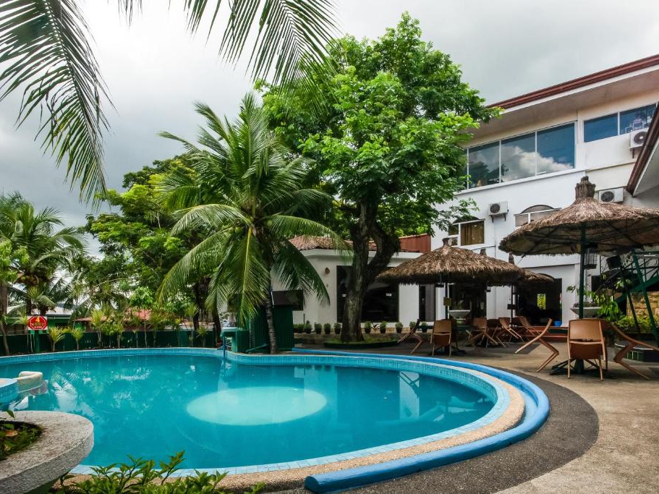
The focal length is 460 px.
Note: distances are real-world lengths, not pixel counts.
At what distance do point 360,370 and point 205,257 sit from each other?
4682 mm

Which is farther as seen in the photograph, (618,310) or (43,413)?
(618,310)

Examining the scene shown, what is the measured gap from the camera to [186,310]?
16197mm

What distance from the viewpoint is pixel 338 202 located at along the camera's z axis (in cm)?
1389

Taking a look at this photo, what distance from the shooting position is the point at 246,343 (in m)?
12.7

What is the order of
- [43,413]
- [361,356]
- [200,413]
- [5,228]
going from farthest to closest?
[5,228], [361,356], [200,413], [43,413]

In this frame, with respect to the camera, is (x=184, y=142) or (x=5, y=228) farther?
(x=5, y=228)

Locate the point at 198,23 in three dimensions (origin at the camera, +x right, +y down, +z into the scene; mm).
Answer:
(-757, -1295, 2680)

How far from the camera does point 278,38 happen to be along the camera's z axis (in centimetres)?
284

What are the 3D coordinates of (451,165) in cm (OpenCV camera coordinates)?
(341, -227, 1282)

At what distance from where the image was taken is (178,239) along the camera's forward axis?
15.8 metres

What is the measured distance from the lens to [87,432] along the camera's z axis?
2.51 metres

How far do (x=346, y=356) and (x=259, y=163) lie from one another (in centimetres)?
506

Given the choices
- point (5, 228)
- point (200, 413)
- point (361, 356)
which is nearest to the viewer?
point (200, 413)

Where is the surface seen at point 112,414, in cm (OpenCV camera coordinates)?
(-333, 257, 714)

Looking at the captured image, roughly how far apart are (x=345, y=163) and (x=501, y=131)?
9.40m

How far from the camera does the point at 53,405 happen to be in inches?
306

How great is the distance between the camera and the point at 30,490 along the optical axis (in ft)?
6.48

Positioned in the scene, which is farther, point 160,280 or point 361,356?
point 160,280

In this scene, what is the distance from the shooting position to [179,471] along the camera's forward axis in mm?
3508

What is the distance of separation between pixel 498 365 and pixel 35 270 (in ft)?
52.5

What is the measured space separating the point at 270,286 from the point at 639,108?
533 inches

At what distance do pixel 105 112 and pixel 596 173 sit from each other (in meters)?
16.6
